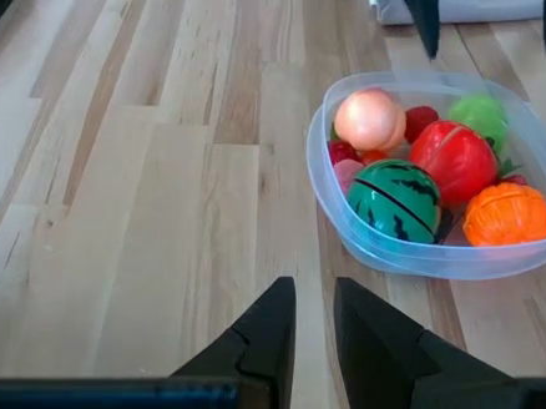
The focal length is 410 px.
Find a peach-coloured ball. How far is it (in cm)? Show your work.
Position in the image: (368, 121)
Opposite edges: (334, 120), (405, 120)
Span in the image = 405 - 334 = 71 px
Physical span ≈ 5.2 cm
Distance from the camera = focal length × physical span / span in the image = 410 × 5.2 / 71 = 30.0 cm
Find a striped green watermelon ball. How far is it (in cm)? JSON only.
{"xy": [394, 201], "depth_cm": 24.0}
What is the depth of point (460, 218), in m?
0.281
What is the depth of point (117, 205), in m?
0.291
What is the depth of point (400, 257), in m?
0.253
